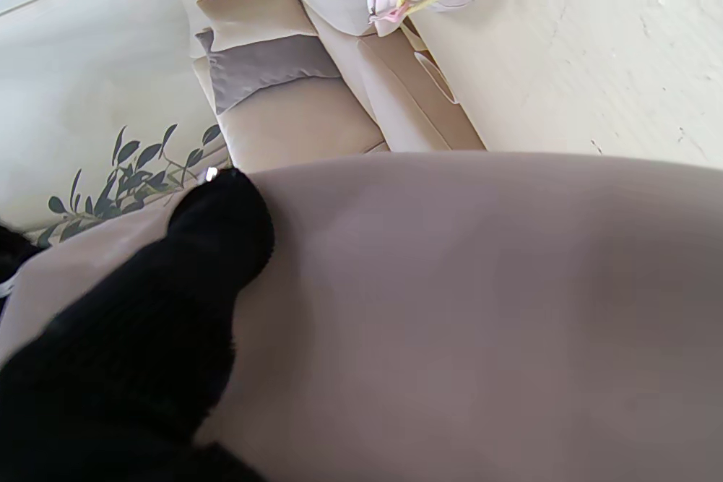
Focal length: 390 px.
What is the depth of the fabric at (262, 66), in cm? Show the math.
Real size ≈ 18.8 cm
Edge pixels: (211, 82), (323, 48)
Size in pixels = √((323 - 211)² + (82 - 48)²) = 117 px
Depth = focal length · real size / size in pixels = 390 · 18.8 / 117 = 62.7 cm
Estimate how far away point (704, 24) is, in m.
0.182
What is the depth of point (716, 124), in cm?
19.6
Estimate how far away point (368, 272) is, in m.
0.104
